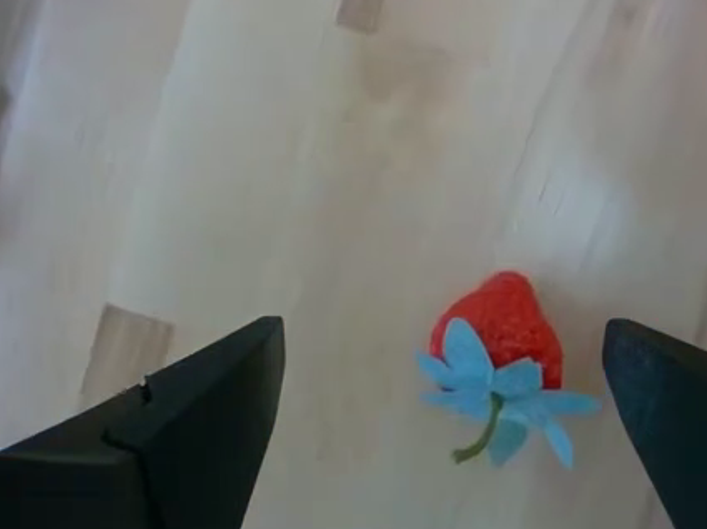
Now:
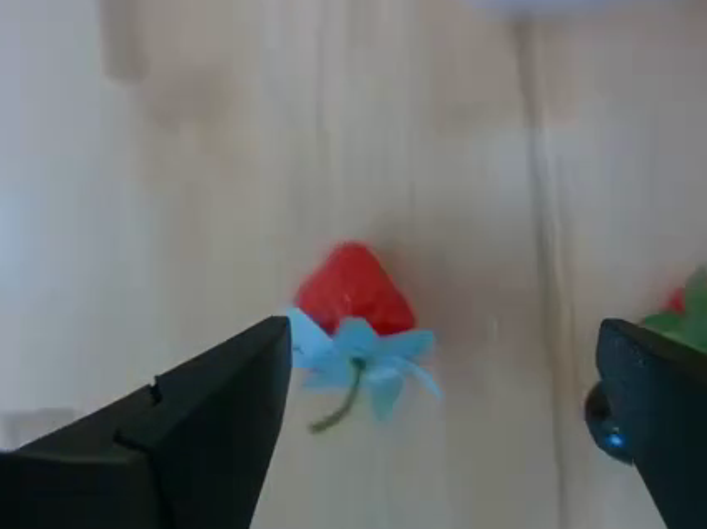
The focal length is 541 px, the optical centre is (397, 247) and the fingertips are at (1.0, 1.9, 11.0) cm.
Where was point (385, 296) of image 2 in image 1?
[545, 345]
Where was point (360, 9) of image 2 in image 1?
[609, 52]
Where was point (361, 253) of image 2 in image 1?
[526, 289]
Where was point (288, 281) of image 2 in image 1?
[438, 292]
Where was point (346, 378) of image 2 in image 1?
[484, 410]
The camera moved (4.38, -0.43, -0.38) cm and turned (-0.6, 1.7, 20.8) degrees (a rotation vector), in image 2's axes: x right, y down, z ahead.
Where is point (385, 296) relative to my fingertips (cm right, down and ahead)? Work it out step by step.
Match in image 1: (545, 345)
Lens distortion: small
With the camera's turn undone = (545, 345) rotated by (0.6, -1.7, -20.8) degrees = (552, 283)
Shift in x = 552 - 385 = 167 px
Pixels from centre = 552 - 397 = 155 px
Depth = (focal length × move right - pixels from centre × move ahead) / shift = (541 × 4.38 - 155 × (-0.38)) / 167 = (2369.58 - (-58.9)) / 167 = 2428.48 / 167 = 14.5 cm
Right of the camera = (x - centre x) × depth / focal length = (385 - 397) × 14.5 / 541 = -0.3 cm
Down from the camera = (y - centre y) × depth / focal length = (296 - 247) × 14.5 / 541 = 1.3 cm
Offset = (right, down, depth) - fingertips = (-0.3, 1.3, 14.5) - (1.0, 1.9, 11.0) = (-1.3, -0.6, 3.5) cm
If I closed now, would that point be between the fingertips? no
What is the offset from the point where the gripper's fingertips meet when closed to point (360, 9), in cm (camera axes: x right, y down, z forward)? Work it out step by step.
Match in image 1: (609, 52)
Lens distortion: small
With the camera's turn undone = (609, 52) rotated by (0.6, -1.7, -20.8) degrees = (509, -12)
Shift in x = 509 - 360 = 149 px
Pixels from centre = 509 - 397 = 112 px
Depth = (focal length × move right - pixels from centre × move ahead) / shift = (541 × 4.38 - 112 × (-0.38)) / 149 = (2369.58 - (-42.56)) / 149 = 2412.14 / 149 = 16.2 cm
Right of the camera = (x - centre x) × depth / focal length = (360 - 397) × 16.2 / 541 = -1.1 cm
Down from the camera = (y - centre y) × depth / focal length = (9 - 247) × 16.2 / 541 = -7.1 cm
Offset = (right, down, depth) - fingertips = (-1.1, -7.1, 16.2) - (1.0, 1.9, 11.0) = (-2.1, -9.0, 5.2) cm
If I closed now, would that point be between the fingertips? no
